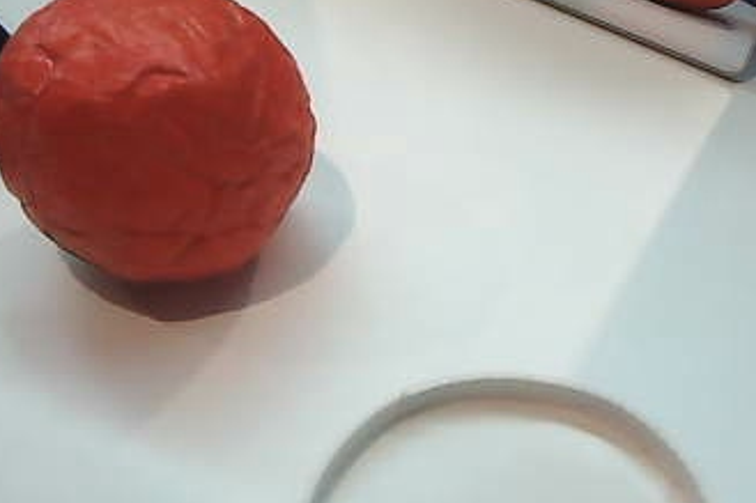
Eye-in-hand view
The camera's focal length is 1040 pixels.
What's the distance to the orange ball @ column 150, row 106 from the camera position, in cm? 22.2 centimeters
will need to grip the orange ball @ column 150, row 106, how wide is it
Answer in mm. 71 millimeters
